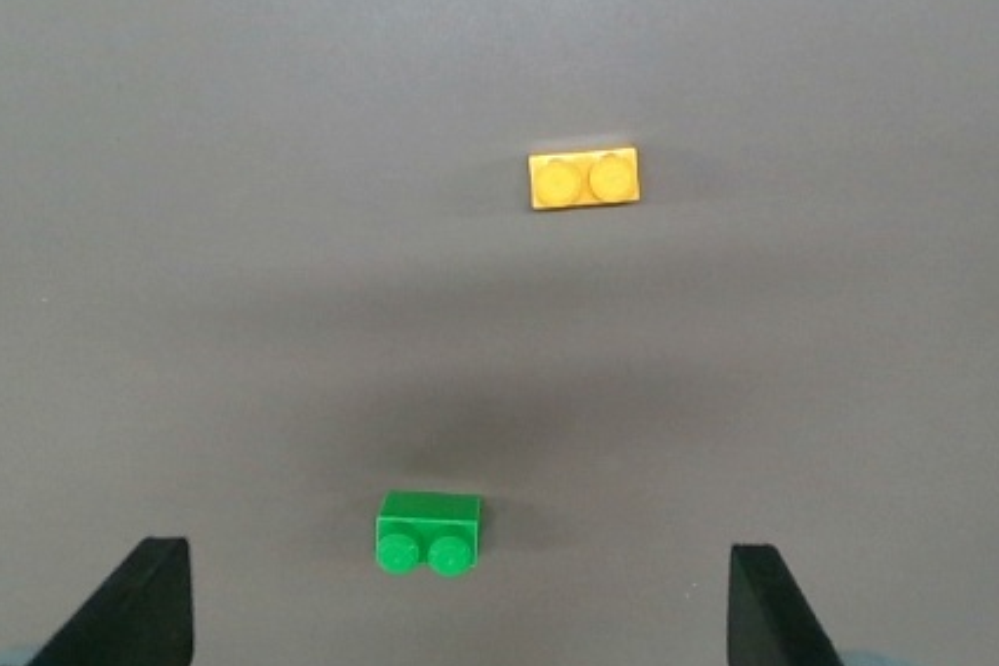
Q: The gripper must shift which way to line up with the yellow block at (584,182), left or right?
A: right
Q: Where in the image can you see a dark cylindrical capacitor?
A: not in this picture
